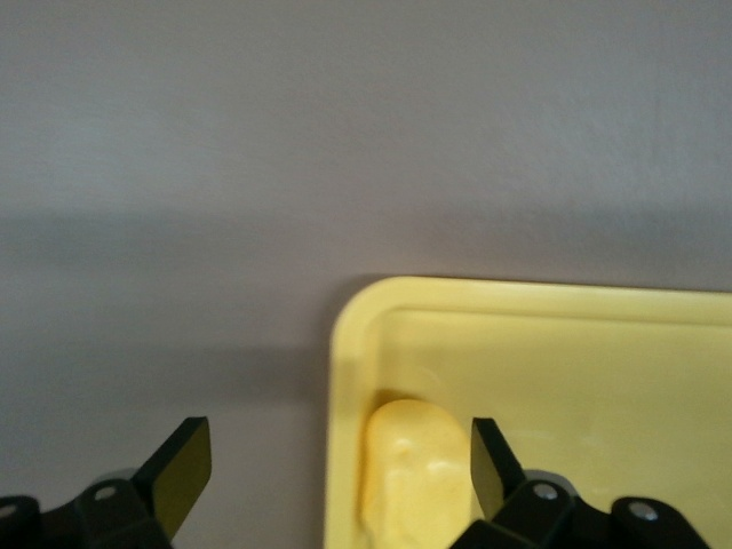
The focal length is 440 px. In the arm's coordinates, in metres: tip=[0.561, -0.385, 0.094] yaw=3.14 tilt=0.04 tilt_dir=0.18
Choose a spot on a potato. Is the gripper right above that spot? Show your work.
Potato: pixel (413, 472)
Where the gripper would land: (356, 379)
Error right in the picture ≈ 0.030 m
Error up in the picture ≈ -0.038 m
Picture right, in the arm's axes = (cos(yaw), sin(yaw)) = (cos(3.14), sin(3.14)) = (-1.000, 0.002)
Picture up, in the arm's axes = (-sin(yaw), cos(yaw)) = (-0.002, -1.000)
Move = error right × picture right + error up × picture up = 0.030 × (-1.000, 0.002) + (-0.038) × (-0.002, -1.000) = (-0.030, 0.038) m
Goal = tip + move = (0.561, -0.385) + (-0.030, 0.038) = (0.531, -0.347) m
Length of the move = √((-0.030)² + 0.038²) = 0.048 m
Lined up (within 0.02 m)? 0.048 ≥ 0.02, so no
